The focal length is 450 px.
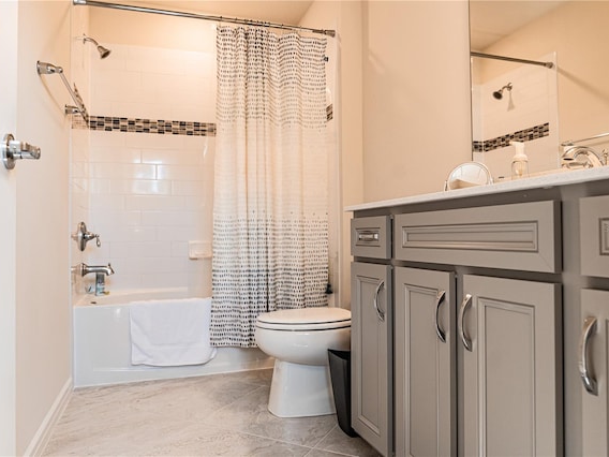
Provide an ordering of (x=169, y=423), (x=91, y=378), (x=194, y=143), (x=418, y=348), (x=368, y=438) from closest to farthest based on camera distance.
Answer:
(x=418, y=348) < (x=368, y=438) < (x=169, y=423) < (x=91, y=378) < (x=194, y=143)

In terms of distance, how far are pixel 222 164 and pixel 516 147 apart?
1.53 metres

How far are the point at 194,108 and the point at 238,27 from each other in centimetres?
97

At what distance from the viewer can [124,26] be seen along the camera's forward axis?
3.25 meters

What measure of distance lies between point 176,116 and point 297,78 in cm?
117

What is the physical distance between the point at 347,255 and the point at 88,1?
2.00 m

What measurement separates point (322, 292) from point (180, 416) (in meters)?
1.04

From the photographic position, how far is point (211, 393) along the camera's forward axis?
2.34 metres

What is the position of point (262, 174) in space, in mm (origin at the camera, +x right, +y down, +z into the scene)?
(-245, -312, 2601)

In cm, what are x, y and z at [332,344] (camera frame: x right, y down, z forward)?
(12, 51, 198)

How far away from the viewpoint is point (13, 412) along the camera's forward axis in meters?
0.84

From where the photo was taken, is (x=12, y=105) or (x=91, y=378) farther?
(x=91, y=378)

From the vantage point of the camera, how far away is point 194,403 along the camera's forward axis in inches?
86.3

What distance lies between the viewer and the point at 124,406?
7.09 feet

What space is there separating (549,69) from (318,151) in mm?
1372

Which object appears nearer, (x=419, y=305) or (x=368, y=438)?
(x=419, y=305)

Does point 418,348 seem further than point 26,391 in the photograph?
No

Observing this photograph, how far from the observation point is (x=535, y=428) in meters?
0.89

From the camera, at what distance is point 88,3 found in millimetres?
2400

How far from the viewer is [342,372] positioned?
1791mm

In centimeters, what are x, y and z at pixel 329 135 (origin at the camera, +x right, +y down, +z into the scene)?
(15, -57, 276)

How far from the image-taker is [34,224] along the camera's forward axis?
1683 millimetres

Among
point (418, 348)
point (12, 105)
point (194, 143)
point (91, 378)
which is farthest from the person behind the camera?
point (194, 143)
